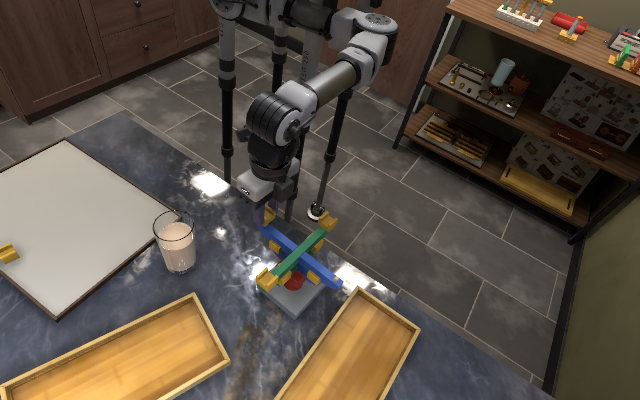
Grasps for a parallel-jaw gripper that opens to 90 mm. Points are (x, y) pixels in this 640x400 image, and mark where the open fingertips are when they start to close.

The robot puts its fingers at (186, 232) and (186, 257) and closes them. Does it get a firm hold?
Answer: Yes

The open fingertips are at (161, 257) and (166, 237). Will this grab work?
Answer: Yes

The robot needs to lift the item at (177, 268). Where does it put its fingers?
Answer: [[153, 244], [197, 243]]

